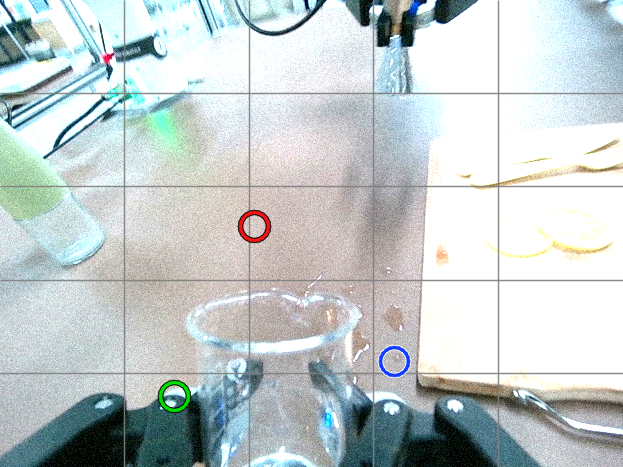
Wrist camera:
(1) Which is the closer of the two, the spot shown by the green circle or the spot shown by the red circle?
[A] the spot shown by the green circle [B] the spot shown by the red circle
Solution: A
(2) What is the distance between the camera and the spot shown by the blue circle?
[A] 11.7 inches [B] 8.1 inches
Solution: A
